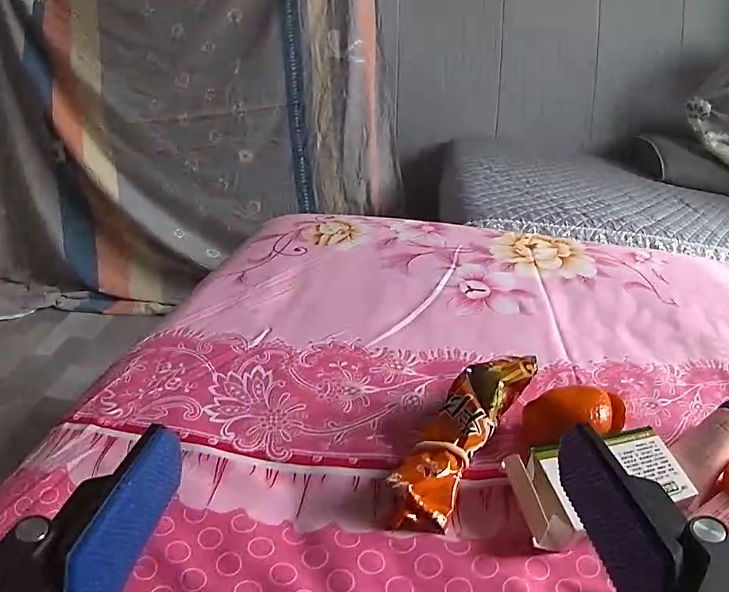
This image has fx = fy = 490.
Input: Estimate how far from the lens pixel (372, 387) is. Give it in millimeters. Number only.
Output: 358
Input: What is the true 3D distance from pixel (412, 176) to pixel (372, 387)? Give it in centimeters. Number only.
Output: 168.8
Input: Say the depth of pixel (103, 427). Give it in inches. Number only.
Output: 12.1
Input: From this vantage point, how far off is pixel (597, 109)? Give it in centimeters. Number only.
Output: 172.4
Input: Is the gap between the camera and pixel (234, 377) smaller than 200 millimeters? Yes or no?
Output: No.
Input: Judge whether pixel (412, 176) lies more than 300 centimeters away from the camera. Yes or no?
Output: No.
